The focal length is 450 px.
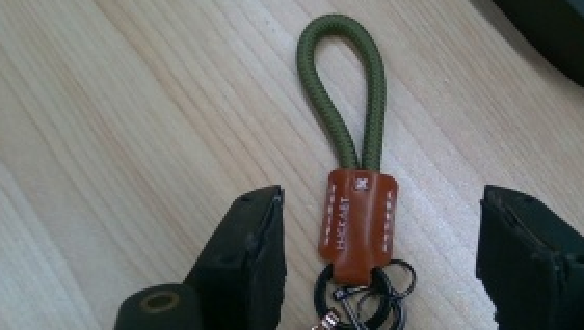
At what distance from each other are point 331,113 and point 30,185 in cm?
11.9

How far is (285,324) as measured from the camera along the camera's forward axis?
161 mm

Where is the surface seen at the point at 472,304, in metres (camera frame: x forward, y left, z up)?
(0.154, -0.065, -0.050)

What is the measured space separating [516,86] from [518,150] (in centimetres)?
2.6

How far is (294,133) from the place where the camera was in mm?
177

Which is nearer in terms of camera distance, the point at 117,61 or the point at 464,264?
the point at 464,264

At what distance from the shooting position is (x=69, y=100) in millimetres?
191

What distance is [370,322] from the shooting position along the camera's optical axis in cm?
15.3

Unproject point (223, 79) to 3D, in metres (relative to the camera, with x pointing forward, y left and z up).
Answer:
(0.186, 0.026, 0.033)

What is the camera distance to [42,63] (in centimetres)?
19.7

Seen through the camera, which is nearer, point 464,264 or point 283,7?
point 464,264

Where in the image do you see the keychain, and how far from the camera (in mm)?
(354, 218), 155 mm

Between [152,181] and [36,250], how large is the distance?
0.163ft

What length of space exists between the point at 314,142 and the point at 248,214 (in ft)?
0.296

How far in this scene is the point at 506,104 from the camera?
170 mm

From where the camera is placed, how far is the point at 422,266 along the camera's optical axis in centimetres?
16.0

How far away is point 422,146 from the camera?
0.170m
